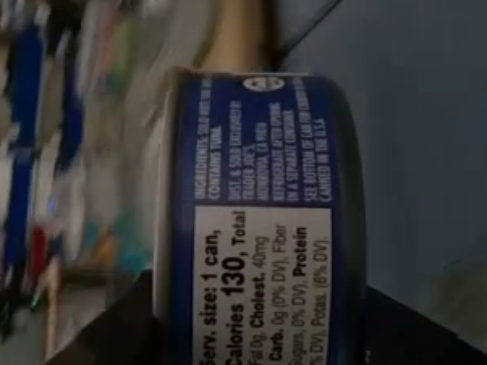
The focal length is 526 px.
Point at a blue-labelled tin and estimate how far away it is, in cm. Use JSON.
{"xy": [249, 261], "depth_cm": 8.3}
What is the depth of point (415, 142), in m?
0.363
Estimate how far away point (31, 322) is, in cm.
288.7
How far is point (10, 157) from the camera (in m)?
4.326
